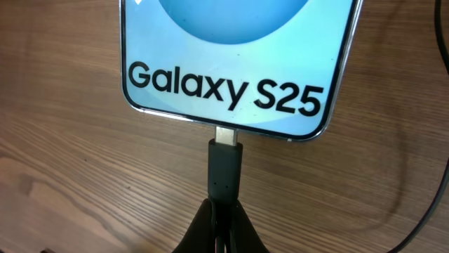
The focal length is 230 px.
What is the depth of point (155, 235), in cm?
33.8
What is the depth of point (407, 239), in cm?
22.9
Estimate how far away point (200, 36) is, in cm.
6.8
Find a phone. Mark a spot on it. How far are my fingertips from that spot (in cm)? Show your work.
Where the fingertips would meet: at (221, 209), depth: about 9.5 cm
Phone: at (231, 64), depth: about 6.7 cm
Forward = object depth - fingertip depth = 6.7 - 9.5 = -2.8 cm
Right of the fingertips: about 0.3 cm
Down from the fingertips: about -5.3 cm
Distance = sqrt(forward^2 + right^2 + down^2) = sqrt((-2.8)^2 + 0.3^2 + (-5.3)^2) = 6.0 cm
